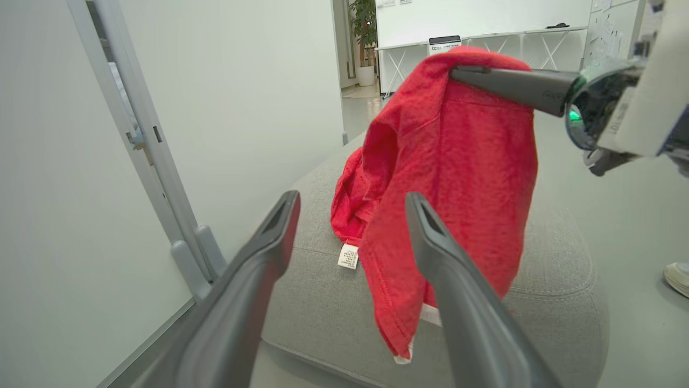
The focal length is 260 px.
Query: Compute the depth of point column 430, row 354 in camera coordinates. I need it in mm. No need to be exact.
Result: About 315 millimetres.
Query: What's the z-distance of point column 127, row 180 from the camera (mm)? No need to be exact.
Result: About 489 millimetres.
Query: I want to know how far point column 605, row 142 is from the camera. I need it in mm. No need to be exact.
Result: About 136 millimetres.
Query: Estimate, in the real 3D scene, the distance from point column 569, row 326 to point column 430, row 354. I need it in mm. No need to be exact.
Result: About 150 millimetres.
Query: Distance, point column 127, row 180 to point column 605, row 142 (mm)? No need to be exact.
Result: About 657 millimetres.
